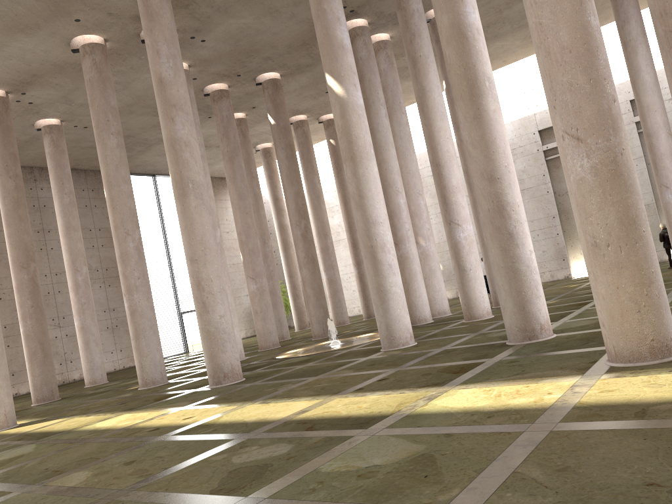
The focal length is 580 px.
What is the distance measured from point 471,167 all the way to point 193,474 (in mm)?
7319

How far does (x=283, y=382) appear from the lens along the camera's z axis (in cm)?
1180

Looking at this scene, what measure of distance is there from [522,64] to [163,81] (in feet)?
68.2

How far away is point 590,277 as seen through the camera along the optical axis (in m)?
7.21

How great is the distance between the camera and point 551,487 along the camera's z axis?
3.80m

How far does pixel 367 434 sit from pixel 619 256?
3.60 m

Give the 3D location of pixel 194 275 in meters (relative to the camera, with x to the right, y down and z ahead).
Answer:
(-3.29, 0.56, 13.55)

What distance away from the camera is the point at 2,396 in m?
13.6

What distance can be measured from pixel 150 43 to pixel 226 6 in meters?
4.14

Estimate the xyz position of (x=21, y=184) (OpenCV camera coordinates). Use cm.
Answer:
(-1054, -228, 1950)

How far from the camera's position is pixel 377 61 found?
2138 centimetres

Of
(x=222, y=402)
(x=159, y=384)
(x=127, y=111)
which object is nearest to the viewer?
(x=222, y=402)

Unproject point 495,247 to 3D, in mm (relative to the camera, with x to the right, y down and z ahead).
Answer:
(2879, -77, 10527)

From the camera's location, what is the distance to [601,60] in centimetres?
702

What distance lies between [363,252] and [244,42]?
9933 mm

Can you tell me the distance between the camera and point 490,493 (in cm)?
391

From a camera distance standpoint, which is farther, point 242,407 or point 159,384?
point 159,384

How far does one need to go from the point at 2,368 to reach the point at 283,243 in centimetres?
1911

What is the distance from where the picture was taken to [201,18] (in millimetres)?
17579

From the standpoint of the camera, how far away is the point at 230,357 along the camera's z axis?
44.2 ft

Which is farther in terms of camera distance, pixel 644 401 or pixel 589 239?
pixel 589 239

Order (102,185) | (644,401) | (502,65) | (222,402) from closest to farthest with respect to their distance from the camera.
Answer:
1. (644,401)
2. (222,402)
3. (502,65)
4. (102,185)
